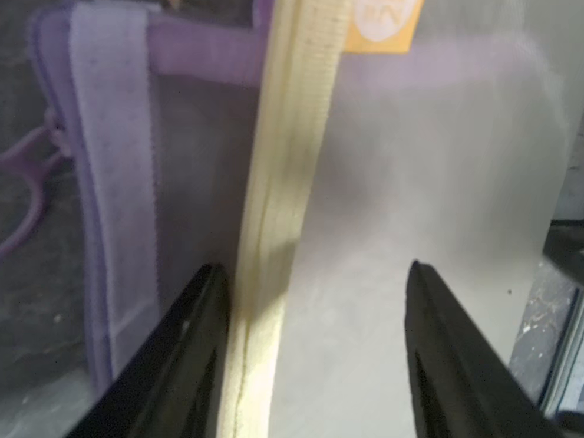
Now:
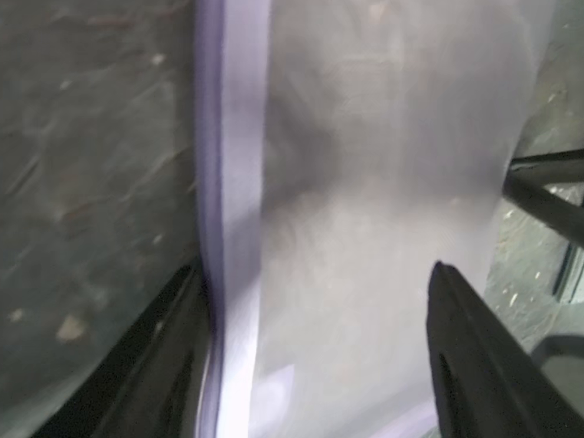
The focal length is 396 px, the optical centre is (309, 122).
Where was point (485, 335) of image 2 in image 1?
on the gripper
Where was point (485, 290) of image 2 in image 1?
hidden
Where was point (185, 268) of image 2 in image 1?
on the gripper
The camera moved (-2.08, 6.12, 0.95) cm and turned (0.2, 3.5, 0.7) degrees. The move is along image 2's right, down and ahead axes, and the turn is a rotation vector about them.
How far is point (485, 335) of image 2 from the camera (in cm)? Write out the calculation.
Match in image 1: it moves with the camera, so can't triangulate
Depth by eye ~ 7.1 cm
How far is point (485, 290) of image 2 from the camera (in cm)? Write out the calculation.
Match in image 1: hidden, so can't triangulate
Depth by eye ~ 17.5 cm
